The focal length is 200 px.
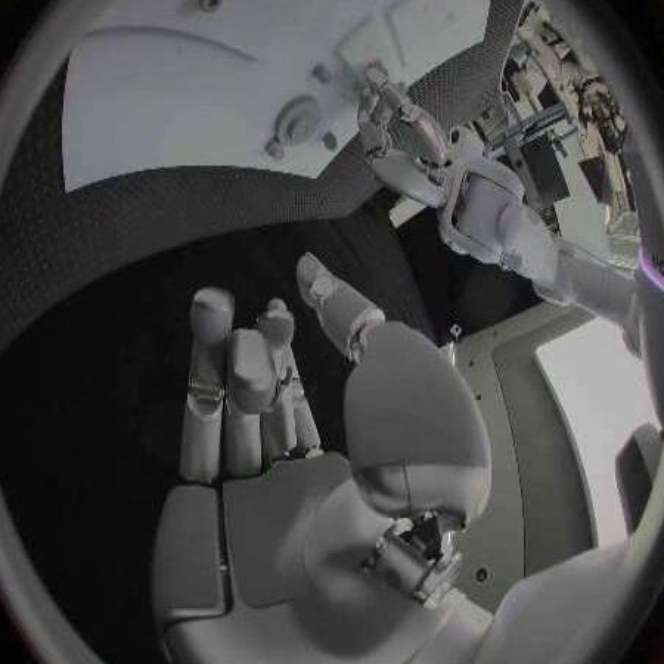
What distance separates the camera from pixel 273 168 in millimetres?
259

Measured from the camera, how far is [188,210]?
0.205 metres

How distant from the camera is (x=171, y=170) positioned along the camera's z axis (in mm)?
138

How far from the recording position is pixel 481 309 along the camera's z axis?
299.6 centimetres

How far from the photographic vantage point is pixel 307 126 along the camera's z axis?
19.3cm

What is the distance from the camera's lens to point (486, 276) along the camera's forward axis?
8.908 ft

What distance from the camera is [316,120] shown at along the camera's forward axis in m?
0.198

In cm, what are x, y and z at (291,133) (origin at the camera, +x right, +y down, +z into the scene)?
(-4.6, -19.1, 19.1)

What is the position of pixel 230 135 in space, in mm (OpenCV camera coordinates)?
(-105, -170, 156)

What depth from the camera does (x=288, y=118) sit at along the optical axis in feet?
0.572

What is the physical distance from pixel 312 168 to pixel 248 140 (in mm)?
169

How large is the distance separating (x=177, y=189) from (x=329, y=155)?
26.3 centimetres

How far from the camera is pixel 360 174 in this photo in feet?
1.586

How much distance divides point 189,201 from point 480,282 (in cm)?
381.4

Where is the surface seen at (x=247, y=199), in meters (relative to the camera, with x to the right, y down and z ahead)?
(-0.140, -0.179, 0.288)

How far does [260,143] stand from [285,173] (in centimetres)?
9.9
